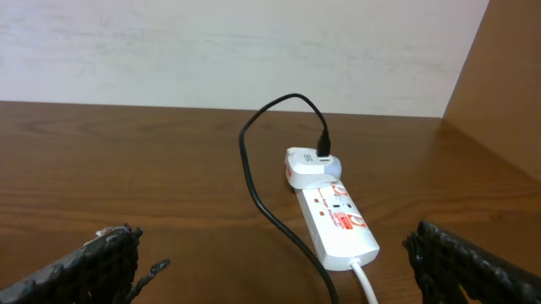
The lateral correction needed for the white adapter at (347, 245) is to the right.
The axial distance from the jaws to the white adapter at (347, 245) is 146 mm.
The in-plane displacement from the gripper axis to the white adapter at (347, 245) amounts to 81 mm to the right and 136 mm down.
